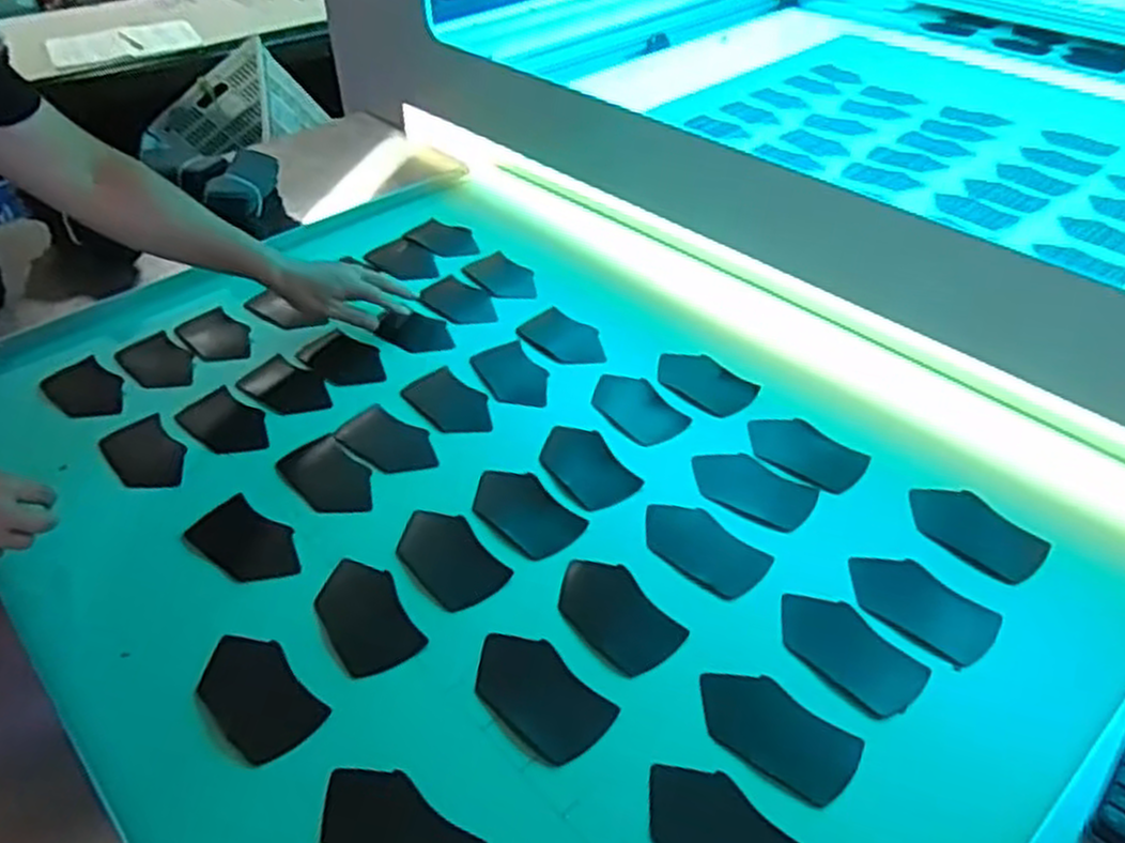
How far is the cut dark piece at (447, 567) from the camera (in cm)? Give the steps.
Opposite edges: (413, 513), (490, 596)
Real size ≈ 11.5 cm
Apparent size = √((490 - 413)² + (596 - 513)²) = 113 px
Focal length ≈ 860 px
Distance from the camera = focal length · real size / apparent size = 860 · 11.5 / 113 = 87.5 cm
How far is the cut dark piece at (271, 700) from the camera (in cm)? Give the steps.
Opposite edges: (217, 643), (298, 746)
Real size ≈ 11.4 cm
Apparent size = √((298 - 217)² + (746 - 643)²) = 131 px
Distance from the camera = focal length · real size / apparent size = 860 · 11.4 / 131 = 74.8 cm
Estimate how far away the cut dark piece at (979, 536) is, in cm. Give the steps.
Opposite edges: (910, 491), (1036, 571)
Real size ≈ 15.4 cm
Apparent size = √((1036 - 910)² + (571 - 491)²) = 149 px
Distance from the camera = focal length · real size / apparent size = 860 · 15.4 / 149 = 88.9 cm
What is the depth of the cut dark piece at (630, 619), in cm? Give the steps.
Opposite edges: (568, 565), (665, 660)
Real size ≈ 12.8 cm
Apparent size = √((665 - 568)² + (660 - 565)²) = 136 px
Distance from the camera = focal length · real size / apparent size = 860 · 12.8 / 136 = 80.9 cm
